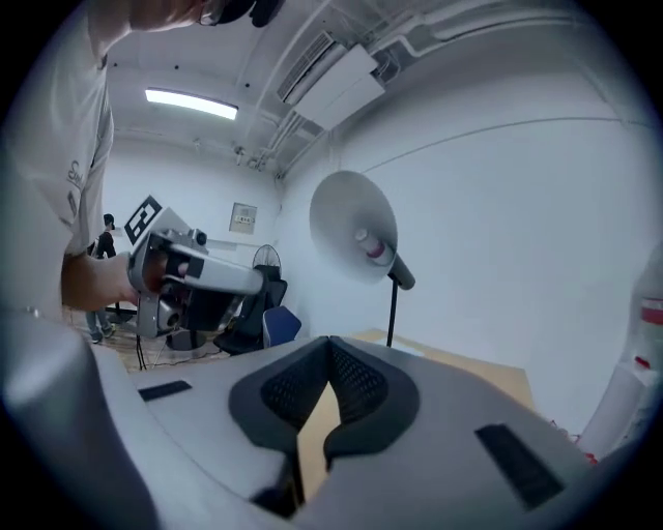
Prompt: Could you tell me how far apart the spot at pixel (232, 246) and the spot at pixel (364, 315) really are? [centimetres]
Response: Around 247 centimetres.

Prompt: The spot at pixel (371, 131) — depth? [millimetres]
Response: 1324 millimetres or so.

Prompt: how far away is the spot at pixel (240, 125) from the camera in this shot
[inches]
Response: It's about 66 inches away.

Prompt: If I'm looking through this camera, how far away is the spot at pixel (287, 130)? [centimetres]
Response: The spot at pixel (287, 130) sits about 178 centimetres away.

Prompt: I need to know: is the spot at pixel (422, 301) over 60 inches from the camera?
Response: no

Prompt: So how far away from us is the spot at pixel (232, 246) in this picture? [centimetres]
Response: 249 centimetres from the camera.

